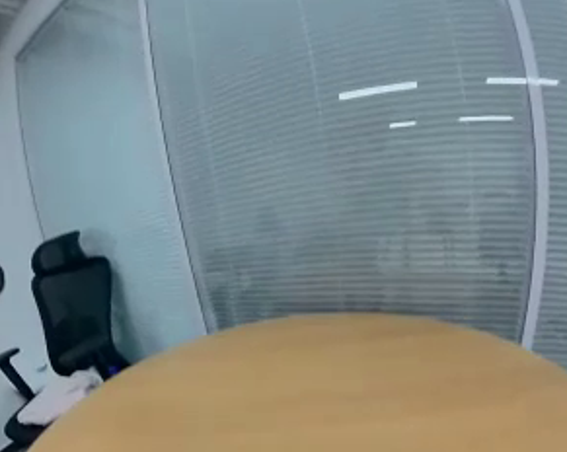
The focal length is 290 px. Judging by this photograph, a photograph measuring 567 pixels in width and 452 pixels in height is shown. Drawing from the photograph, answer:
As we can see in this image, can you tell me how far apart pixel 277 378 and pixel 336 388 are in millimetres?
116

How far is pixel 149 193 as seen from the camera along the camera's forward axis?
3.653 ft

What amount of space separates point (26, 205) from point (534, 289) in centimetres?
233.9

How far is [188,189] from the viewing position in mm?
1044

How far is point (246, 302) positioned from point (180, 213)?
40.2cm

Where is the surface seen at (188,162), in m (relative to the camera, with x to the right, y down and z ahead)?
(-0.323, -0.227, 1.033)

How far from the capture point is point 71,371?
1.064 meters

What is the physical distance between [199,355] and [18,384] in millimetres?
1123

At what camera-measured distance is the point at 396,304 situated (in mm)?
794

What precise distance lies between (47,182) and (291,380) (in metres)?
1.669

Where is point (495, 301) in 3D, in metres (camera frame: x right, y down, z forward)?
(0.575, 0.164, 0.683)

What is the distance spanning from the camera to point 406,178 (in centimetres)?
76.5

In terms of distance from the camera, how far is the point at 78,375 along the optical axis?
1.006 metres

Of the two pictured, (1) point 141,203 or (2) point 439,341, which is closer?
(2) point 439,341

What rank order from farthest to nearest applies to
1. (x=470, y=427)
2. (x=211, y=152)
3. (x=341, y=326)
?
(x=211, y=152) → (x=341, y=326) → (x=470, y=427)

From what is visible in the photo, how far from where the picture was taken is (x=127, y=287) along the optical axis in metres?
1.240

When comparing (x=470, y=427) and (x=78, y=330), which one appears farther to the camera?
(x=78, y=330)

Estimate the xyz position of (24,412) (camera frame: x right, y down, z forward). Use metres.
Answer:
(-1.108, 0.673, 0.811)

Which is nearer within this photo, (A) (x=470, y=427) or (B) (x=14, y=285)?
(A) (x=470, y=427)

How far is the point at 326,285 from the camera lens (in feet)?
2.878

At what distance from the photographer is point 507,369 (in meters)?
0.409

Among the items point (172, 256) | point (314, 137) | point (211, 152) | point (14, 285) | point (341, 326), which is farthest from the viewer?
point (14, 285)

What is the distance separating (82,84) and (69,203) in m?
0.564
